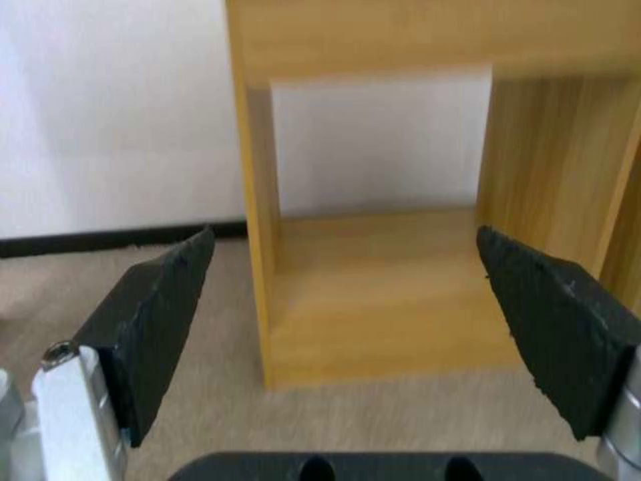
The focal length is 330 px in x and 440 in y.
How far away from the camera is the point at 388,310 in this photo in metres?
0.537

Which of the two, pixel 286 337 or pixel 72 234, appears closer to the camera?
pixel 286 337

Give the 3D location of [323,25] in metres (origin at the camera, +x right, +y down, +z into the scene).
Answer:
(0.003, -0.184, 0.376)

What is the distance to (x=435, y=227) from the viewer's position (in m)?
0.703

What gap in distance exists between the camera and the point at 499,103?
0.726 m

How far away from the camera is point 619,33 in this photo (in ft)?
1.350

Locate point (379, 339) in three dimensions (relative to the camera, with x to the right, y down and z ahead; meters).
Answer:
(0.100, 0.128, 0.554)

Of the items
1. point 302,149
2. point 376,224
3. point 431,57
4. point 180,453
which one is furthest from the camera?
point 302,149

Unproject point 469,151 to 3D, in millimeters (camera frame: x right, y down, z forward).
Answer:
(441, -193, 961)

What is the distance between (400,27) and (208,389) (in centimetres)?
53.8

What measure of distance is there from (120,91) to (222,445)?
2.315 feet

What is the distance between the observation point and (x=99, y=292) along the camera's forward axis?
0.820 metres

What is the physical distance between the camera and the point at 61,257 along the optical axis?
937 millimetres

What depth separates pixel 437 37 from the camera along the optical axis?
1.282 feet

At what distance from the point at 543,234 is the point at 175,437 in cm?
71.3

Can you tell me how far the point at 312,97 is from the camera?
2.860 feet

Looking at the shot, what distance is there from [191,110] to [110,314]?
87.1cm

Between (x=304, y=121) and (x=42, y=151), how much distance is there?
2.295ft

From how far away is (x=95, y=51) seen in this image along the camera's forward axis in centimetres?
79.0

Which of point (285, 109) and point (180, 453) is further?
point (285, 109)

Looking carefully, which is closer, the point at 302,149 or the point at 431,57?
the point at 431,57

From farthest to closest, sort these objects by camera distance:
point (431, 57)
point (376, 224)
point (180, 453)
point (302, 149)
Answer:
point (302, 149) > point (376, 224) > point (180, 453) > point (431, 57)
